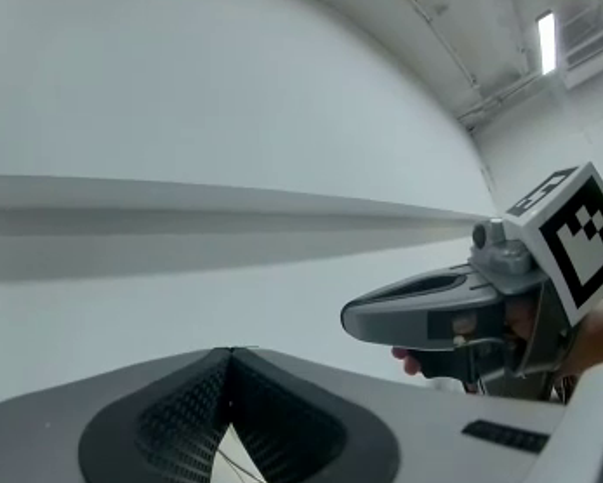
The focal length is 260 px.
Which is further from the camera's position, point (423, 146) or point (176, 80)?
point (423, 146)

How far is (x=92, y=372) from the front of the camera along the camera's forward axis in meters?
0.374

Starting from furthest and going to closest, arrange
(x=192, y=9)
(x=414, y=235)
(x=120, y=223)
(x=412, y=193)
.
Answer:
(x=414, y=235)
(x=412, y=193)
(x=192, y=9)
(x=120, y=223)

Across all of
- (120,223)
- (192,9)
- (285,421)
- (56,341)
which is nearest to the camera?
(285,421)

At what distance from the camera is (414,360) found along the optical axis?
0.206m

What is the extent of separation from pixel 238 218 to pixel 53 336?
0.538 m

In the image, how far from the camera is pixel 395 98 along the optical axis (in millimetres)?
1646

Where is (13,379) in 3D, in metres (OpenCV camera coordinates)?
(-0.492, 0.273, 0.261)

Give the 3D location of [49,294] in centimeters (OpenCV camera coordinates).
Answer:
(-46.8, 11.5, 34.9)

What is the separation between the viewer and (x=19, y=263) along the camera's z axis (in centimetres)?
31.6

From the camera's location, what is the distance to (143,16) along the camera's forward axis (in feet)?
1.531

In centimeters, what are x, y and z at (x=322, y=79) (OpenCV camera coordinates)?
(11.4, -66.2, 98.9)

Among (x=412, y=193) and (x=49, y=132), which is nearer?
(x=49, y=132)

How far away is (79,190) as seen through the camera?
0.347 m

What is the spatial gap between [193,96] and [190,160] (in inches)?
7.23

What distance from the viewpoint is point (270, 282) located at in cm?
73.5

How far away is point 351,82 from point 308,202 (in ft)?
2.695

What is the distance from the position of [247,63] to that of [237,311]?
727 mm

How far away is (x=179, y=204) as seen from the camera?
54.6 centimetres

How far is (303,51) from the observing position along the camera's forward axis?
3.217ft

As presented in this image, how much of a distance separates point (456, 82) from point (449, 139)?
48.38 inches

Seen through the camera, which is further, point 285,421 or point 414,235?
point 414,235

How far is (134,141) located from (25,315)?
0.401 meters
